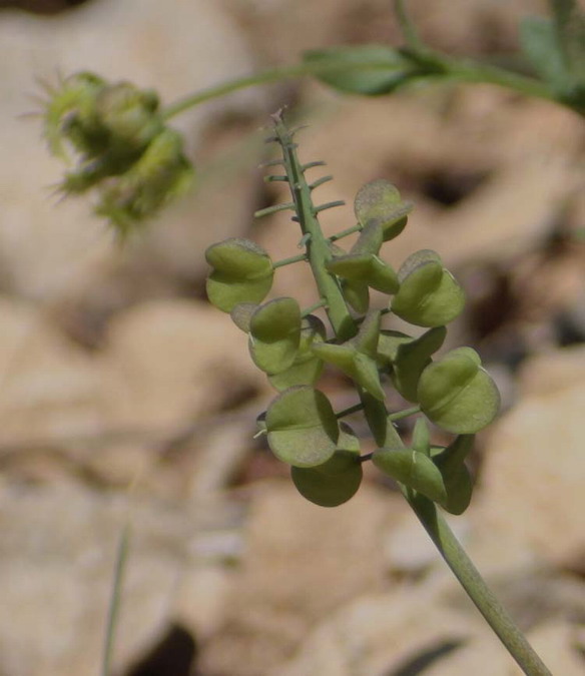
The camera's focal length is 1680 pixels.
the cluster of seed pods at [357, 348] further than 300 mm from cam No
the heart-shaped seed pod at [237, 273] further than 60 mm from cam Yes
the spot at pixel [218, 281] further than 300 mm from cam No
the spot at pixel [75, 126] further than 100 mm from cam Yes
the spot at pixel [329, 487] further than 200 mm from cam No
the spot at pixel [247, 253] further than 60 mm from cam Yes
